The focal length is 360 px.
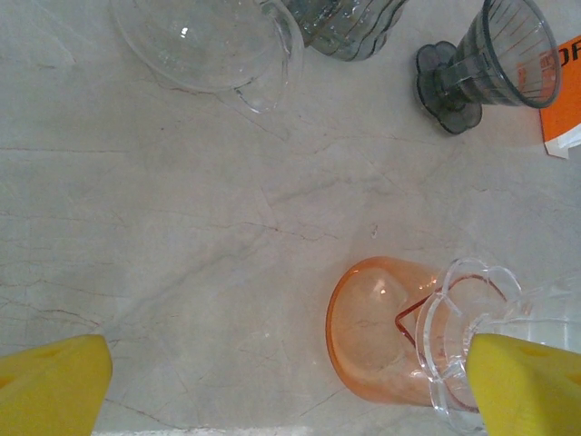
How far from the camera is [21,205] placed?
183mm

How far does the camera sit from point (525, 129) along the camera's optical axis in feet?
1.395

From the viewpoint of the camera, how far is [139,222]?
0.683 feet

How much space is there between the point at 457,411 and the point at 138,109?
0.810 feet

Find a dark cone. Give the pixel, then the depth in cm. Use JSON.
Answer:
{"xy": [508, 46], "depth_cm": 32.7}

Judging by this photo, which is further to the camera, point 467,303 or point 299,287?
point 299,287

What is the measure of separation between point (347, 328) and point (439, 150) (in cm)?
19.9

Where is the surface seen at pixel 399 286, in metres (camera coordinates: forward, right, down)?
(0.294, 0.095, 0.056)

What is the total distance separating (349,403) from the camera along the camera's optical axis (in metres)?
0.256

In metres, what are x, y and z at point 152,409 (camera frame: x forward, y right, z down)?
(0.197, -0.074, 0.106)

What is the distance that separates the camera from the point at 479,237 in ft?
1.159

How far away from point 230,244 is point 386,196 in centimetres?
14.5

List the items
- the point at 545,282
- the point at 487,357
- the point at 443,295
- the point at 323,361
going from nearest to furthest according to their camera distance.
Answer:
the point at 487,357, the point at 443,295, the point at 323,361, the point at 545,282

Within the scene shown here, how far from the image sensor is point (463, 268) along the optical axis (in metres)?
0.200

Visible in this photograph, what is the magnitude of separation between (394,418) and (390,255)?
12.5cm

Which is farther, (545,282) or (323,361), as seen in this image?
(545,282)

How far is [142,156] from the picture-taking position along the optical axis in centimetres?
21.5

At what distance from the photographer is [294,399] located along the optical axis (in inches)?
9.32
